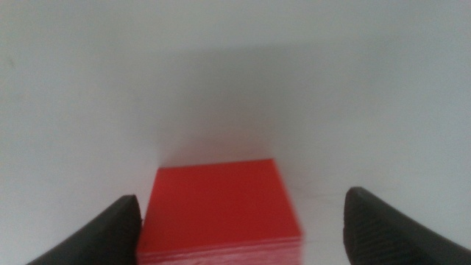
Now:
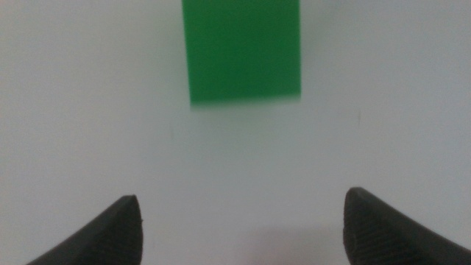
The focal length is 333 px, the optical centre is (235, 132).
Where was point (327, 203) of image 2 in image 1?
[298, 14]
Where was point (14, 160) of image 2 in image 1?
out of view
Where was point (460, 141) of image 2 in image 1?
out of view
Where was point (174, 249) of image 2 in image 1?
[35, 88]
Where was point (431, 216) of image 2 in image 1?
[464, 42]
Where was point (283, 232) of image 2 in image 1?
[224, 64]
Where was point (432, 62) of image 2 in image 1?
out of view
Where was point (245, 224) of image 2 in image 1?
[157, 48]
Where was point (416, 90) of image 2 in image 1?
out of view
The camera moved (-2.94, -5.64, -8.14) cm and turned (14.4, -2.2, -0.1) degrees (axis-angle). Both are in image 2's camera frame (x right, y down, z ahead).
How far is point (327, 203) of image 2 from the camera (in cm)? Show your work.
Same point in image 1: (298, 14)
Lens distortion: small
Without the rotation = (298, 14) rotated by (-14.4, 2.2, 0.1) degrees = (308, 102)
Disparity in y = 102 - 203 = -101 px
Pixels from centre = 102 - 132 = -30 px
Depth = (focal length × move down - pixels from centre × move ahead) / disparity = (333 × (-5.64) - (-30) × (-8.14)) / (-101) = (-1878.12 - 244.2) / (-101) = -2122.32 / (-101) = 21.0 cm
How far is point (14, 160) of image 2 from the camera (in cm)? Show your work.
Same point in image 1: out of view, so can't triangulate
Depth ≈ 19.0 cm
